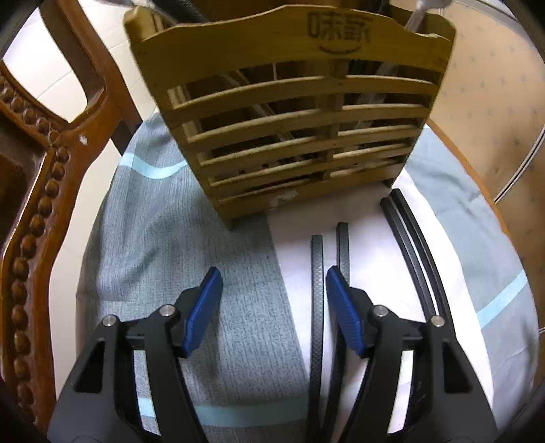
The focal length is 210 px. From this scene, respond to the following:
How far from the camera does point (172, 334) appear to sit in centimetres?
6.4

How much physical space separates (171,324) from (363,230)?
0.125 m

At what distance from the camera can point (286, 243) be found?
0.132 metres

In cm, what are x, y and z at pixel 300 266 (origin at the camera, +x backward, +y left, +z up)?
(-12.4, -1.7, -3.1)

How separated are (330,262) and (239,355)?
0.257 feet

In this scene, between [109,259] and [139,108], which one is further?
[139,108]

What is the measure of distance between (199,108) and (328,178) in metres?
0.086

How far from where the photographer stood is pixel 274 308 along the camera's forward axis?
113mm

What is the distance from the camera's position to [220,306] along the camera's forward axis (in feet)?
0.377

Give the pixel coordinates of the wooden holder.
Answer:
[293,112]

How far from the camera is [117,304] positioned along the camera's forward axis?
108 mm

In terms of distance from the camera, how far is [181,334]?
2.52 inches

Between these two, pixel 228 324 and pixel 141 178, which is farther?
pixel 141 178

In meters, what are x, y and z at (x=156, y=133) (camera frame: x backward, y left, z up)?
(-0.186, 0.124, 0.088)

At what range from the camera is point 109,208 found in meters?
0.129

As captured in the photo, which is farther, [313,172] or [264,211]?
[264,211]

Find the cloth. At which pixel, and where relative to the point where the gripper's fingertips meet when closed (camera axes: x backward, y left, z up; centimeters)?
[191, 252], offset (-0.2, 5.5, 1.0)

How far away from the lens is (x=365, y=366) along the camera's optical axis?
87mm

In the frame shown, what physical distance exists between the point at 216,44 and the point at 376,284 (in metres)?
0.138
